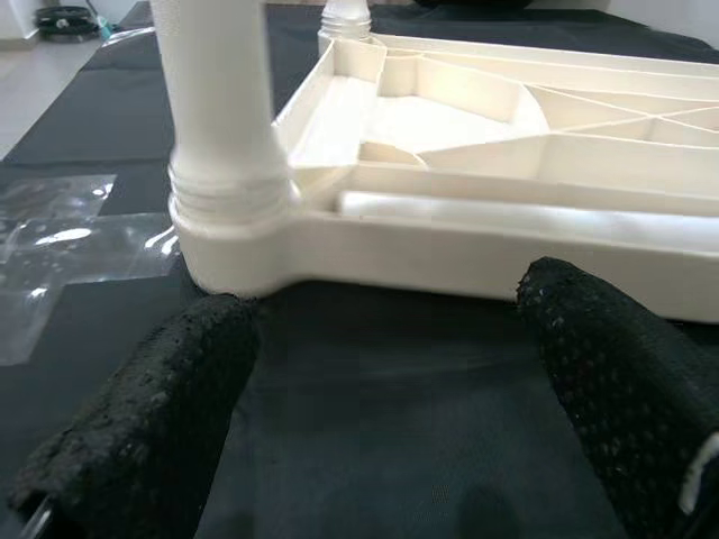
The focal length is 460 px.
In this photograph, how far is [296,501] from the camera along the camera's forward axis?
0.471ft

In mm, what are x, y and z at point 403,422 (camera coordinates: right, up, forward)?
(16, -56, 167)

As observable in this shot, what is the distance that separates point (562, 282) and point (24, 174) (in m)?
0.32

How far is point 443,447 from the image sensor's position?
16.1 centimetres

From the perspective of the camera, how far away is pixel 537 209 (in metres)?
0.18

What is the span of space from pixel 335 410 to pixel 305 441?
1.6 centimetres

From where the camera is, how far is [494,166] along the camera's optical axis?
0.22 metres

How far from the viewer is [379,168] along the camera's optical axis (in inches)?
7.85

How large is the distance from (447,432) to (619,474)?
0.10 meters

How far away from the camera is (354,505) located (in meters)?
0.14

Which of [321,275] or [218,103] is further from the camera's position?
[321,275]

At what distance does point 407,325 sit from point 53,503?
0.16 metres

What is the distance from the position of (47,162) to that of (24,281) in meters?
0.13

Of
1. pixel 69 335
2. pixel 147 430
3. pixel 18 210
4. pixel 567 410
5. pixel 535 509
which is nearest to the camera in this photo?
pixel 147 430

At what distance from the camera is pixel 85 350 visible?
18.2 centimetres

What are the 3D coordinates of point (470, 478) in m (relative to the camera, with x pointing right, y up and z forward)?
(0.037, -0.071, 0.153)

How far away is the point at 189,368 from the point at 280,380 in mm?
110

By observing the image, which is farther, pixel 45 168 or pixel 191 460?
pixel 45 168

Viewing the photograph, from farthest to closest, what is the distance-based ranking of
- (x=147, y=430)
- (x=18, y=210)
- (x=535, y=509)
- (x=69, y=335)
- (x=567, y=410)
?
(x=18, y=210) → (x=69, y=335) → (x=535, y=509) → (x=567, y=410) → (x=147, y=430)

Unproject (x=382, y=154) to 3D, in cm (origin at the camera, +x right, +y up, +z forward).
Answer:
(1.0, 5.1, 20.7)

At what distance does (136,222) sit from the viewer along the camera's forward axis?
0.25 metres

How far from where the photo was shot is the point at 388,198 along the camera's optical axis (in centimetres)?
19.6

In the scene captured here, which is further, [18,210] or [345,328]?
[18,210]
